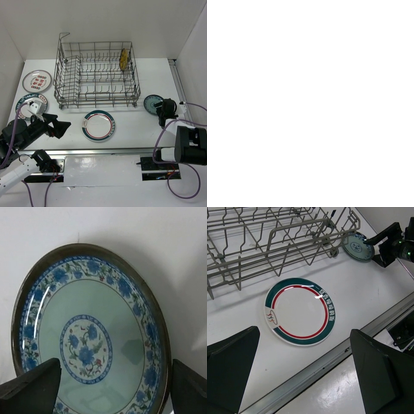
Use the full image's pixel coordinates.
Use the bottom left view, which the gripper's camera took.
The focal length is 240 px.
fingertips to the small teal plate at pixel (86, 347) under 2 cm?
Nope

